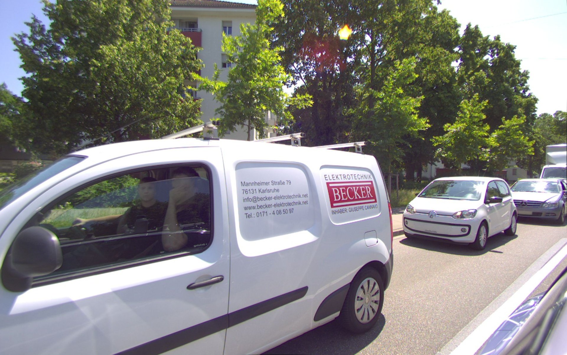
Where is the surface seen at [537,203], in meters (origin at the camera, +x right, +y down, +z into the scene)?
(8.33, 0.92, 9.49)

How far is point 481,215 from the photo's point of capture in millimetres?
5904

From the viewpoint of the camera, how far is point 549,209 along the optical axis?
9293mm

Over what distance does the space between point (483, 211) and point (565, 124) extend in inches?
2366

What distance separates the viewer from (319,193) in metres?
2.55

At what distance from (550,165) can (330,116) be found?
12.4 meters

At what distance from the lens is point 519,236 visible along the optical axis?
7.12 meters

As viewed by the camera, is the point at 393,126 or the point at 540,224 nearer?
the point at 540,224

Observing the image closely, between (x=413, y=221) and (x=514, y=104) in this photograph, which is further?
(x=514, y=104)

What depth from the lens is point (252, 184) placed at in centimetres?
212

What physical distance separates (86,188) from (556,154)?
74.4 feet

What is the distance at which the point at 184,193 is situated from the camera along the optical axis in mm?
2006

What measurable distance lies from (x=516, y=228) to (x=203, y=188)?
8625 millimetres

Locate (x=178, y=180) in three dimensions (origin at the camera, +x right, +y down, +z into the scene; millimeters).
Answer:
(-705, 42, 2045)

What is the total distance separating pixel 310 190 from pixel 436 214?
4926mm

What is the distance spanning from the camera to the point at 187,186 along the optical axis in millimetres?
2023

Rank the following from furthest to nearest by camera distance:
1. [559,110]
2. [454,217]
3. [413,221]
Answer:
[559,110] → [413,221] → [454,217]

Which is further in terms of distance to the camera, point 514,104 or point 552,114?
point 552,114

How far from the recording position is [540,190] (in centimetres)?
1194

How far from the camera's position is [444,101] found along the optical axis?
933 inches

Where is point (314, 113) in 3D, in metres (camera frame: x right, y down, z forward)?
(1.90, -3.25, 16.23)

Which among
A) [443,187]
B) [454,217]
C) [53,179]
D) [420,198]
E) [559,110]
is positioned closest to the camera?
[53,179]

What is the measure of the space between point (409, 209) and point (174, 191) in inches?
249
